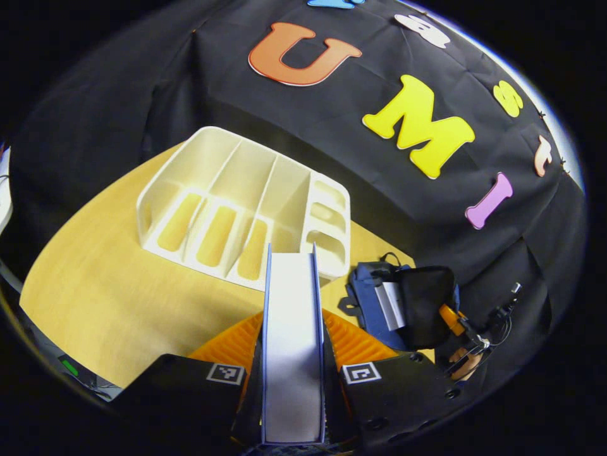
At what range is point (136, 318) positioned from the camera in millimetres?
196

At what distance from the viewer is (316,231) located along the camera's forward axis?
1.162 feet

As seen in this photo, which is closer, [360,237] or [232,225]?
[232,225]

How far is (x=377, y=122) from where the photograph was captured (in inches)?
20.17

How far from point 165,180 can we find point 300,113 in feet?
1.478

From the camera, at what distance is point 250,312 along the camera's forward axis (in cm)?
31.8

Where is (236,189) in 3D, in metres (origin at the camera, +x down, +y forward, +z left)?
(-0.099, 0.427, 0.149)

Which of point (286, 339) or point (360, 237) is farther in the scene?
point (360, 237)

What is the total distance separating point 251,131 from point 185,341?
25.33 inches

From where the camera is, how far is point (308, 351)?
3.80 inches

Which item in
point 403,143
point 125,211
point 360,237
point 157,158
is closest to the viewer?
point 125,211

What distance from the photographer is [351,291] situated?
485 millimetres

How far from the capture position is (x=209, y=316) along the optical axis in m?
0.273

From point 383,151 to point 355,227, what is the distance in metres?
0.337

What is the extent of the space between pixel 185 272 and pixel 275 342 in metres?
0.275

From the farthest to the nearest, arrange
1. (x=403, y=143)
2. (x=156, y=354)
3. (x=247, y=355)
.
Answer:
(x=403, y=143) > (x=156, y=354) > (x=247, y=355)

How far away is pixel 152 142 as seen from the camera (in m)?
0.572

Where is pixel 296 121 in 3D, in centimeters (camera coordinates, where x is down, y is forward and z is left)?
(-37.0, 53.4, 1.5)

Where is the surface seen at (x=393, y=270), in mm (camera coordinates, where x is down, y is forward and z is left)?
(145, 560, -278)

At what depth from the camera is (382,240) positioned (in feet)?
2.668

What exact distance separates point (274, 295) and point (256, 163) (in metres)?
0.337

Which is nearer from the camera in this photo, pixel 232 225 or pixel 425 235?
pixel 232 225

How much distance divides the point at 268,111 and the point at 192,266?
1.739 ft
